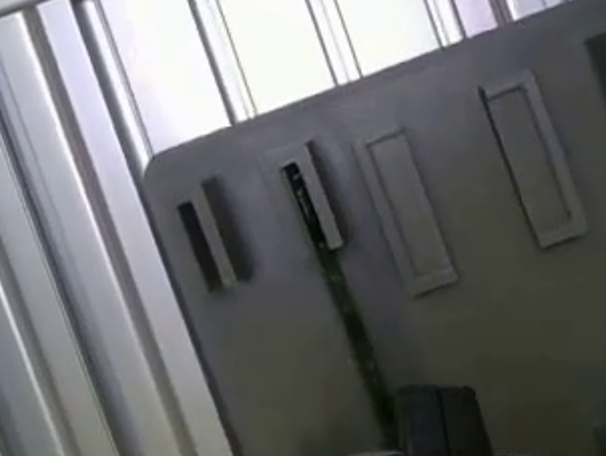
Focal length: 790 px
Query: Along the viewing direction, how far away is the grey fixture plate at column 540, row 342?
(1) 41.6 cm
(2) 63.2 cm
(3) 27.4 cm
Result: (3)
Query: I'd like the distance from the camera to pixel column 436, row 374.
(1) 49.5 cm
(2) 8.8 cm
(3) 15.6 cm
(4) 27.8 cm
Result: (4)
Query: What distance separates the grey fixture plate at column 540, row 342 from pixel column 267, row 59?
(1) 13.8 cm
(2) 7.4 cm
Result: (1)
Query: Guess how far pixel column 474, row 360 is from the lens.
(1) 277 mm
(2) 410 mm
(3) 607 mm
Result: (1)
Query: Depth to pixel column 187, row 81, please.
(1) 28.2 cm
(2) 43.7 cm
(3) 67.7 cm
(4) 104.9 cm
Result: (1)
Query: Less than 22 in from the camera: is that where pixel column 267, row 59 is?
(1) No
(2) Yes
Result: (2)
